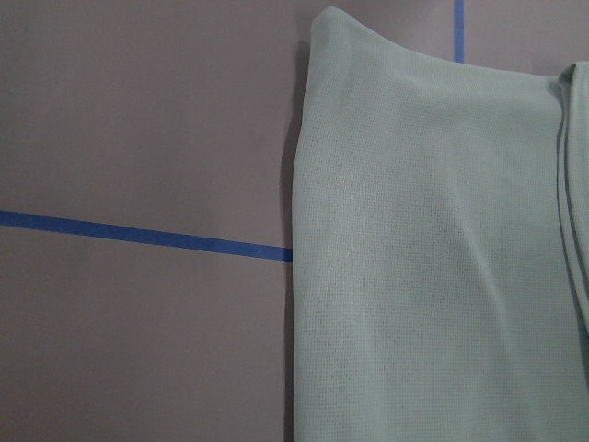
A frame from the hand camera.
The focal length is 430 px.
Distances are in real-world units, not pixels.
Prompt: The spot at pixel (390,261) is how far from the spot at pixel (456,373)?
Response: Close to 99 mm.

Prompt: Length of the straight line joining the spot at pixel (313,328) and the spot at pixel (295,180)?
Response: I'd say 112 mm.

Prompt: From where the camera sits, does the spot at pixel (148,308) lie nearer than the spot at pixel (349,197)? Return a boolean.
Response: True

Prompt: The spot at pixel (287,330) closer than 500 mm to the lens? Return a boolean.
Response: True

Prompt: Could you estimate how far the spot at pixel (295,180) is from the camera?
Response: Depth: 332 mm.

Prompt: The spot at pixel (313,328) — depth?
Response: Approximately 311 mm.

